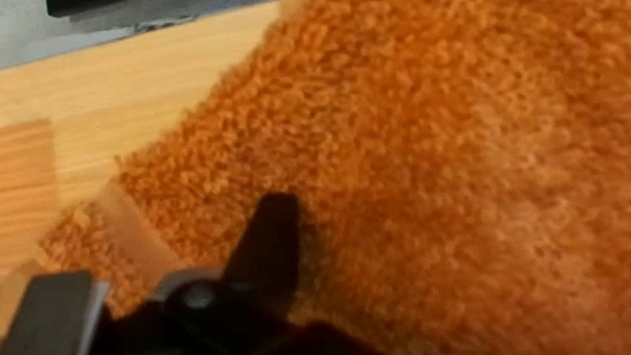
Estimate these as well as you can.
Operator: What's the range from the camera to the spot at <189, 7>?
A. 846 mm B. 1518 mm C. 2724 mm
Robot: A.
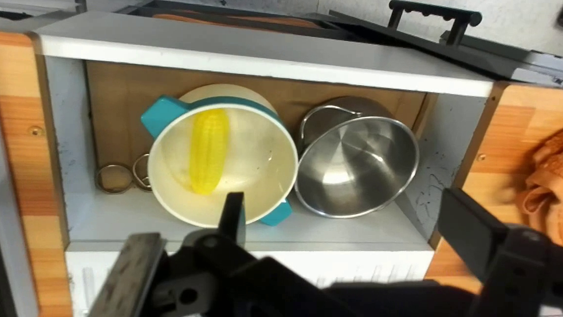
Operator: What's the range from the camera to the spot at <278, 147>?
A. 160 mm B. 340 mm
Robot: B.
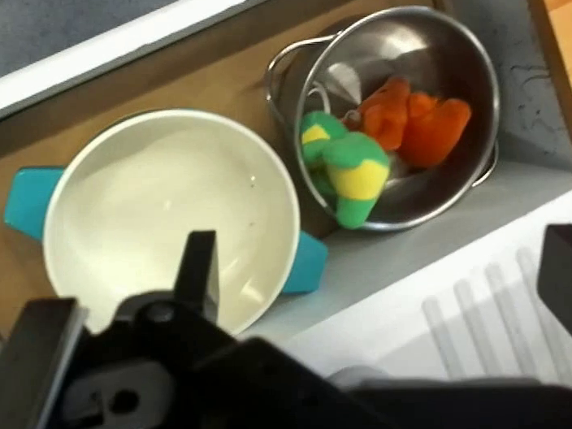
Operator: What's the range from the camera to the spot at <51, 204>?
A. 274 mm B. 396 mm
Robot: A.
